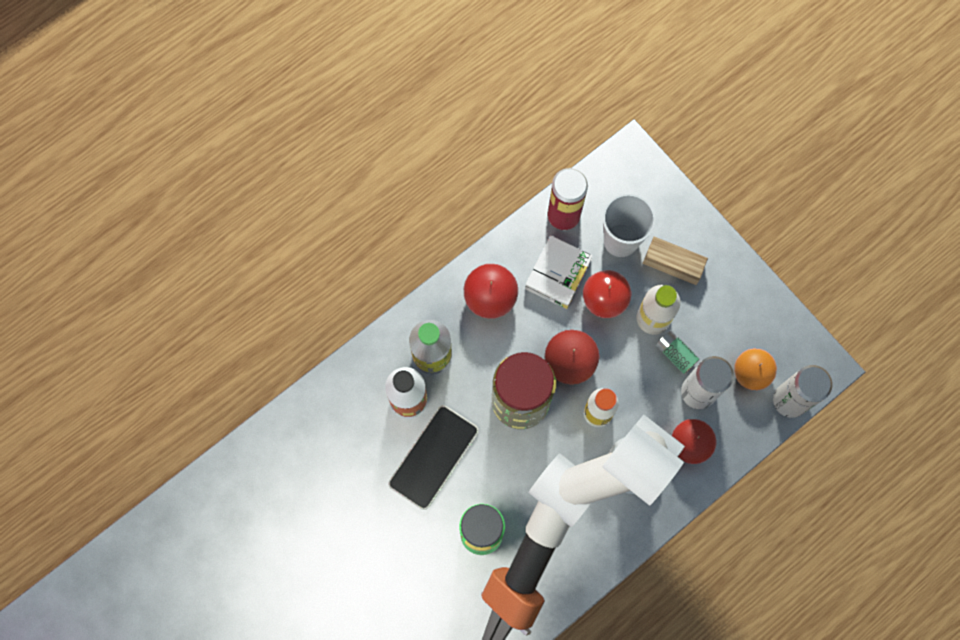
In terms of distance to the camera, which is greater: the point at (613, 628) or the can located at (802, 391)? The point at (613, 628)
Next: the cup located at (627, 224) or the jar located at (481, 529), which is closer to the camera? The jar
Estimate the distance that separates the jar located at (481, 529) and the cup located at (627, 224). Approx. 1.8 ft
